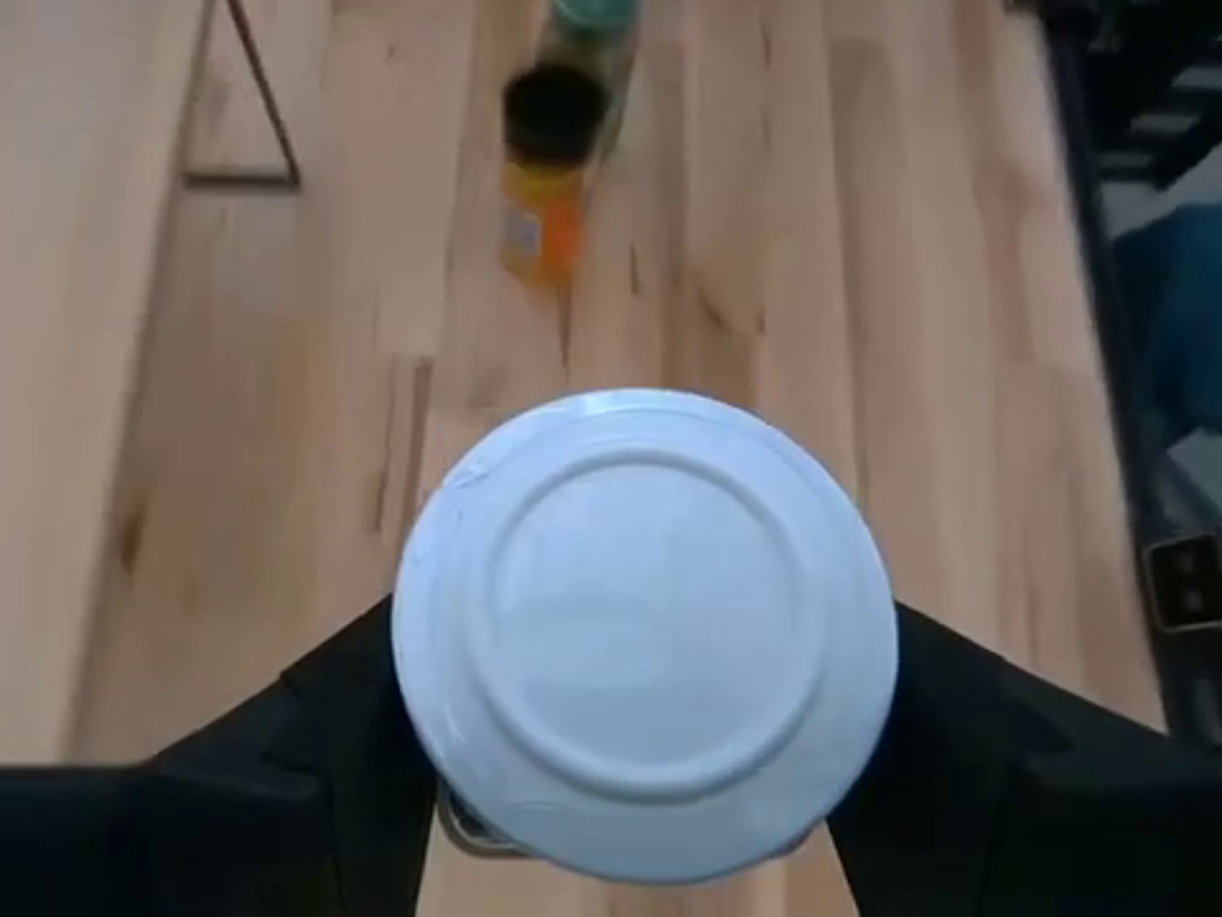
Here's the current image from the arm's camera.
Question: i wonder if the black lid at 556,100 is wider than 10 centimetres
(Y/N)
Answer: N

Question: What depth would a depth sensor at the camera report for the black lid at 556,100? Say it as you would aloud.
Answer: thirty-six centimetres

